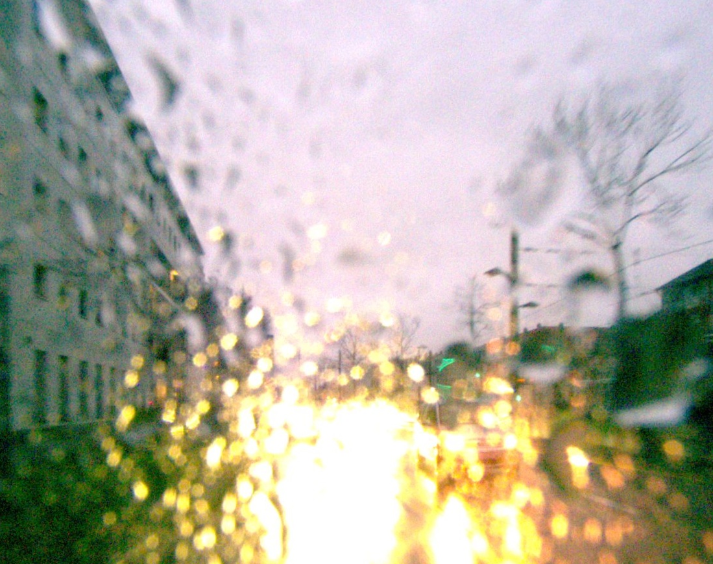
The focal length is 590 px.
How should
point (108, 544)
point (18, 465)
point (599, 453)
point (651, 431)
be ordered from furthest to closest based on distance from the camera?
point (599, 453), point (651, 431), point (18, 465), point (108, 544)

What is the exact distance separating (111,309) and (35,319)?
10801mm

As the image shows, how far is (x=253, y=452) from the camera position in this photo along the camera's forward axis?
17.0m

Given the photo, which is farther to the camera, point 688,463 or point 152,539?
point 688,463

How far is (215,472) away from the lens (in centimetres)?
1202

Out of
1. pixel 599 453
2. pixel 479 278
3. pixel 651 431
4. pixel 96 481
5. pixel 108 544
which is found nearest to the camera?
pixel 108 544

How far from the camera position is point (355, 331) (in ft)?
218

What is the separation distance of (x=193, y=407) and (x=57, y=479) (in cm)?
5586

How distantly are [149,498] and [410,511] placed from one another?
13.3 ft

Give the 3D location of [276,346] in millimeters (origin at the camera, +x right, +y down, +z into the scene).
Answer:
(-4059, 3187, 28929)

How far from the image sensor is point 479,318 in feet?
92.1

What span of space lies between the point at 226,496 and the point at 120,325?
89.1ft

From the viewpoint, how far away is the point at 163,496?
8.52 meters

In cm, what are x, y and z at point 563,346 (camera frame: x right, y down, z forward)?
(1424, 473, 4337)

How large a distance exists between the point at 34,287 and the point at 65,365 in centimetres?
495

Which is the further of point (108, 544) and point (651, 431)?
point (651, 431)

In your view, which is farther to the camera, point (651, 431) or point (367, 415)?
point (367, 415)

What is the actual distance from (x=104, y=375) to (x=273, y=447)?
16.2 metres

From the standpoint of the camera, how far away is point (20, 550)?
5017 millimetres

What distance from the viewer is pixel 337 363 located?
221ft

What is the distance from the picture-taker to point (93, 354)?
28936mm

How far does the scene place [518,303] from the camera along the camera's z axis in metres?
21.9

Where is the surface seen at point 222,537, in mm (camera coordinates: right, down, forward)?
(-1734, 3254, 7007)
